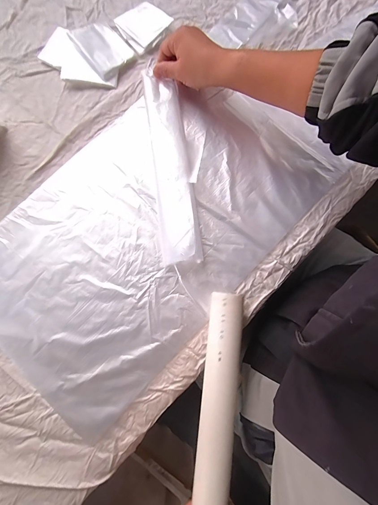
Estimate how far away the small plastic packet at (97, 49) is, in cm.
39.9
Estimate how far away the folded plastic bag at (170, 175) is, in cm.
36.1
